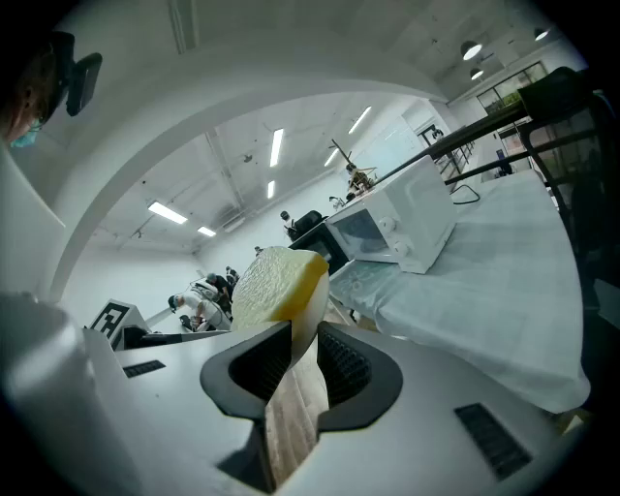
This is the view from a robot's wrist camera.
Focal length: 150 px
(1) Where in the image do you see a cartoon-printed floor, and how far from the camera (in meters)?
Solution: I don't see a cartoon-printed floor.
(2) Which object, the surface at 295,126 or the surface at 362,334, has more distance to the camera?
Solution: The surface at 295,126 lies farther out.
(3) What depth does the camera see the surface at 189,250 at? (Unit: meters) A rough figure will do.
Solution: Approximately 4.7 m.
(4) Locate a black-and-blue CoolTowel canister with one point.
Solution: This image doesn't seem to have a black-and-blue CoolTowel canister in it.
(5) Looking at this photo, is the microwave at 393,228 farther from the camera than the surface at 179,237? True or false?
Solution: false
